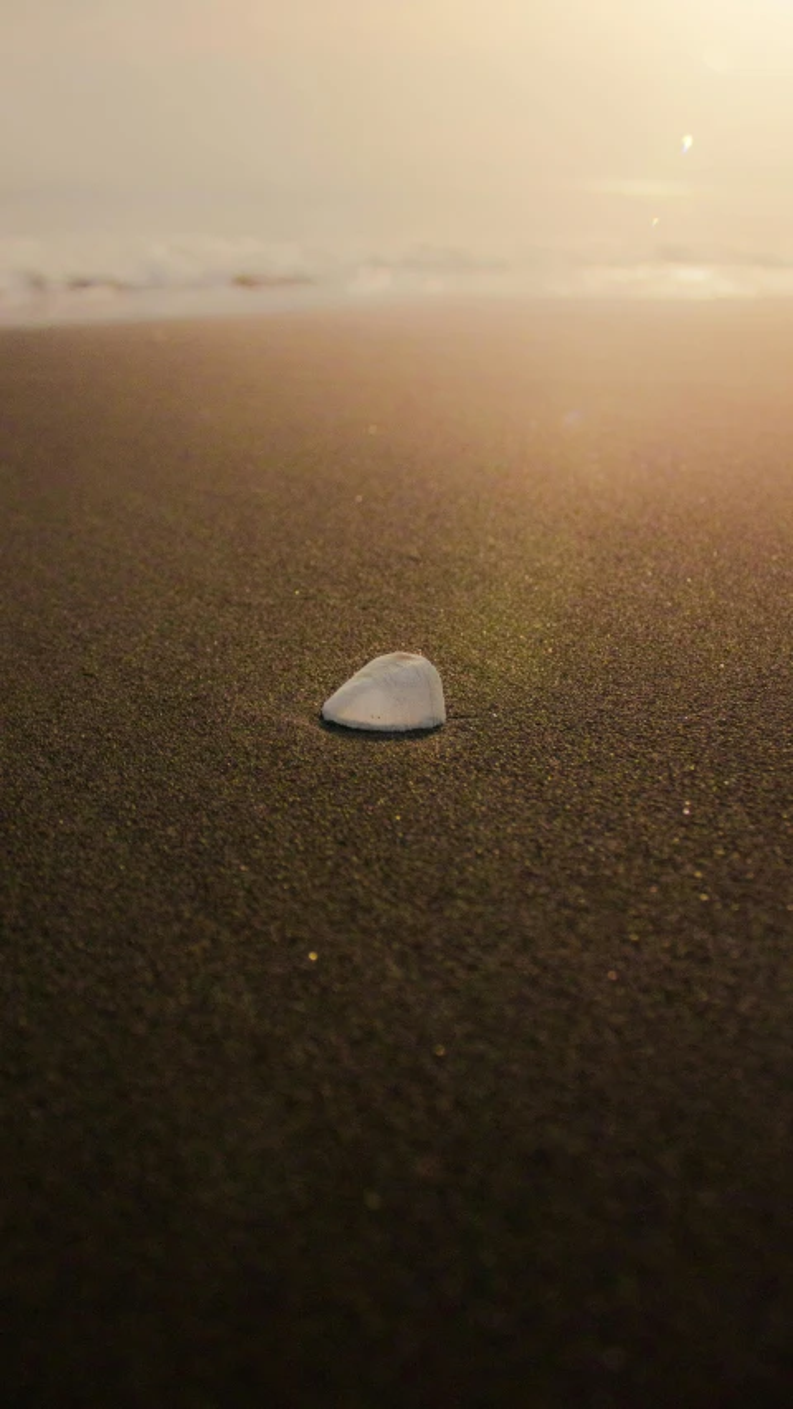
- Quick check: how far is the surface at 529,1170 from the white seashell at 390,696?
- approx 17.1 cm
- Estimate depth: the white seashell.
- Depth: 42.9 cm.
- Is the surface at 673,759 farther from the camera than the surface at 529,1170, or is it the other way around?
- The surface at 673,759 is deeper.
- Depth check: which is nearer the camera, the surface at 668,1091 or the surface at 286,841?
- The surface at 668,1091 is closer.
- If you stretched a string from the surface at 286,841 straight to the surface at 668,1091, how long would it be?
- Just about 12.3 cm.
